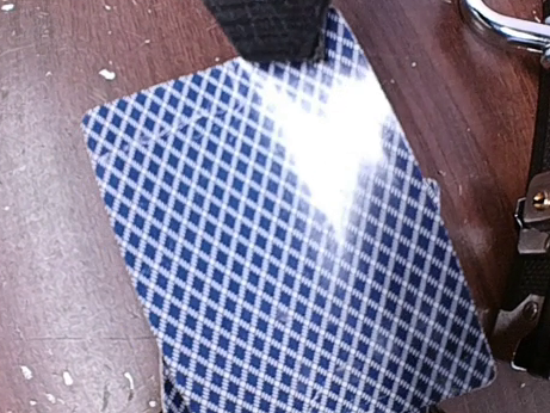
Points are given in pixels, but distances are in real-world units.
Could you work out the distance between pixel column 494, row 22 and pixel column 490, row 346? Roughly is fine.
About 10cm, straight-line.

Estimate depth: pixel column 414, row 222. Roughly is fine.
The depth is 8cm.

For this image, determine the depth of pixel column 450, row 203. Roughly is fine.
11cm, roughly.

In this image, is pixel column 494, row 22 over 6cm away from the camera? (yes/no)
yes

depth of pixel column 174, row 75
Roughly is fine.
It's 11cm away.

Find the distance between pixel column 490, row 346 and the camera. Roughly is fine.
11cm or so.

camera to pixel column 517, row 252 distance pls
Roughly is fine.
I'd estimate 11cm.

Distance of pixel column 183, row 55 from the lens? Roughly is fine.
Roughly 11cm.

